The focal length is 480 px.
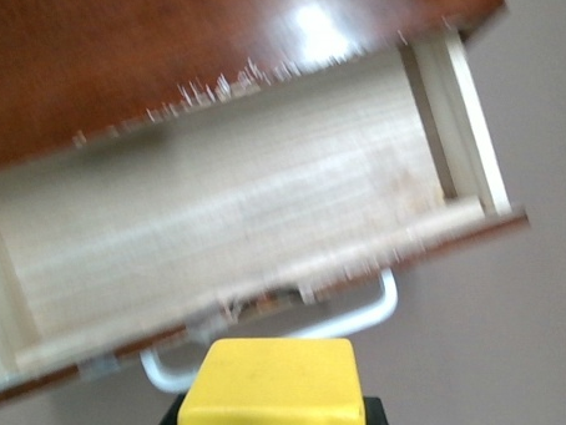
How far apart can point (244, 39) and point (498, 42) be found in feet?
1.073

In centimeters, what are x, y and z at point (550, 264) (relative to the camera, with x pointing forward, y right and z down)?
(46.0, 26.6, 5.2)

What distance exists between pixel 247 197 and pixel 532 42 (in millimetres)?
342

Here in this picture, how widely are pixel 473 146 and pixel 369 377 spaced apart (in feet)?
0.820

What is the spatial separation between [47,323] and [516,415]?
42.8 centimetres

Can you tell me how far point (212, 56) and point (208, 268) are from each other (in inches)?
5.60

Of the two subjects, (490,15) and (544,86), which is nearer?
(490,15)

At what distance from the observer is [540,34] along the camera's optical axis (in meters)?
0.471

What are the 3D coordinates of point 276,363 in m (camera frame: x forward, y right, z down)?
(0.151, -0.002, 0.048)

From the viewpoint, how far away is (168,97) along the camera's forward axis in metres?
0.247

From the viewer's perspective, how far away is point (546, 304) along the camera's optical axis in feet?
1.502

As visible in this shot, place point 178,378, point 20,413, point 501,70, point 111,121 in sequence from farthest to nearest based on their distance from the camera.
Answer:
point 501,70 → point 20,413 → point 178,378 → point 111,121

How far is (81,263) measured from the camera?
327 millimetres

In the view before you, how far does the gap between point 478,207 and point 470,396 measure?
0.245 metres

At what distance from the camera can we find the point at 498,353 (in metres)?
0.454

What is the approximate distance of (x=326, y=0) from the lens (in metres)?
0.252

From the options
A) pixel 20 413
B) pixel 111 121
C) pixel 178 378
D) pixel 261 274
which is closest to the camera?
pixel 111 121

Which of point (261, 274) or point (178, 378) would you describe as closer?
point (178, 378)

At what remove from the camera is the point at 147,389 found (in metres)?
0.443

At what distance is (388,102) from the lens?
339 mm

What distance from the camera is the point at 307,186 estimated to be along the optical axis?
0.335 metres

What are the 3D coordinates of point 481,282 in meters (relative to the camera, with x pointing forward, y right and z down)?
(0.457, 0.195, 0.068)

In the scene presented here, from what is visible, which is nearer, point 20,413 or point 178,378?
point 178,378
